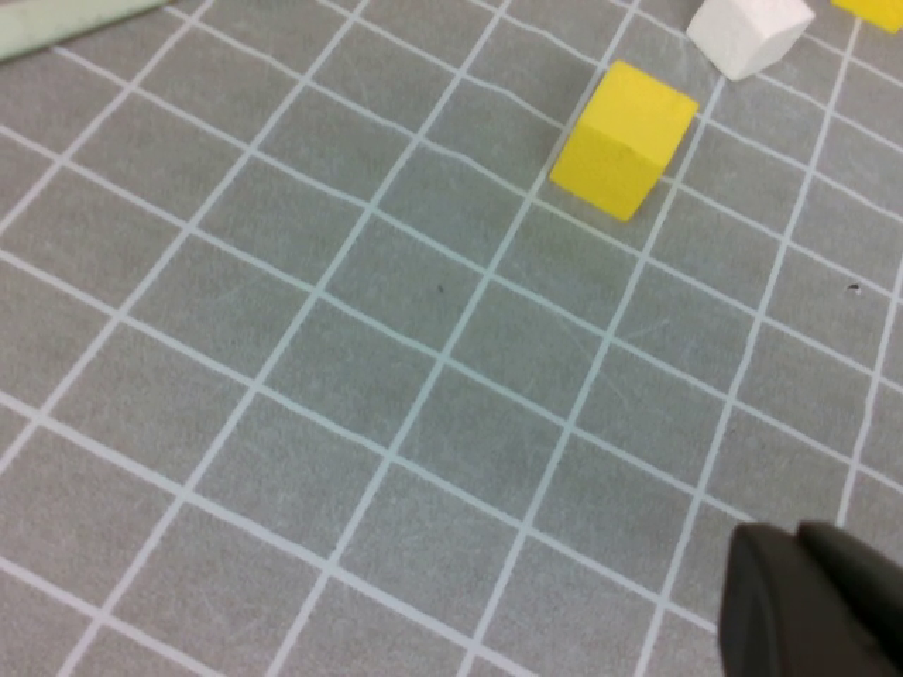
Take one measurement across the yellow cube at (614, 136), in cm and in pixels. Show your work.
Physical size ≈ 3.5 cm
Opposite edges: (580, 117), (666, 165)
Size in the image = √((666 - 580)² + (165 - 117)²) = 98 px
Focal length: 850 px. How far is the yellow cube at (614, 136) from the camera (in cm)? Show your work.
Depth = focal length · physical size / size in the image = 850 · 3.5 / 98 = 30.4 cm
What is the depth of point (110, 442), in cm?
25.8
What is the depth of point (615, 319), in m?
0.315
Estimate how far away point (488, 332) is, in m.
0.301
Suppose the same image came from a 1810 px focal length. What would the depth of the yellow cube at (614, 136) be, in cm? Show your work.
Depth = focal length · physical size / size in the image = 1810 · 3.5 / 98 = 64.6 cm
